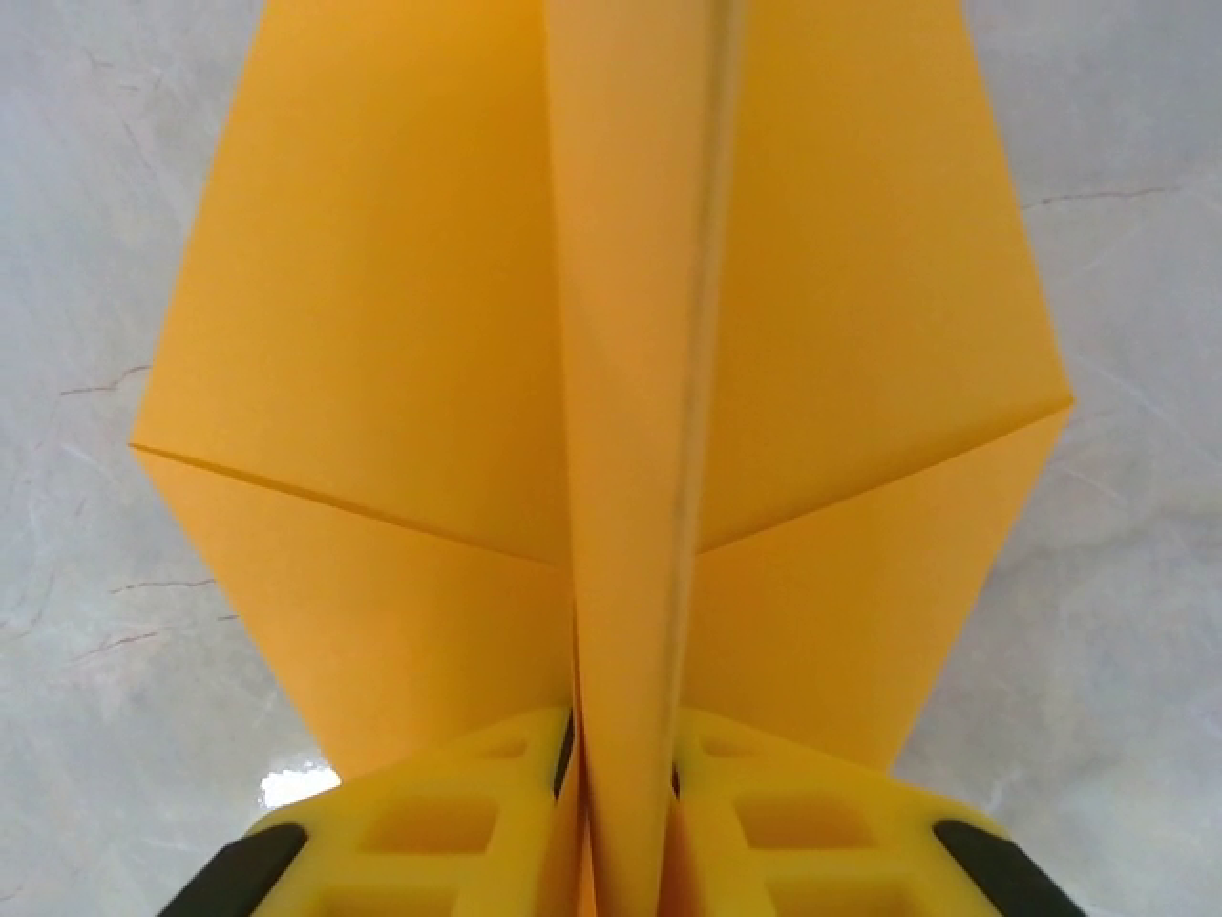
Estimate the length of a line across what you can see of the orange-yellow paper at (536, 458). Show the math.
Real span ≈ 10.2 cm
Edges: (142, 458), (1041, 458)
Apparent span = 1041 - 142 = 899 px
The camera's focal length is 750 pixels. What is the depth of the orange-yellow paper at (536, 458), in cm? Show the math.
Distance = focal length · real span / apparent span = 750 · 10.2 / 899 = 8.5 cm
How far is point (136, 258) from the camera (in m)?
0.088
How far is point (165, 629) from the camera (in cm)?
9.5
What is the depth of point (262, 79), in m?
0.077
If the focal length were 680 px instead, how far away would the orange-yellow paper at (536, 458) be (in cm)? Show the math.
Distance = focal length · real span / apparent span = 680 · 10.2 / 899 = 7.7 cm
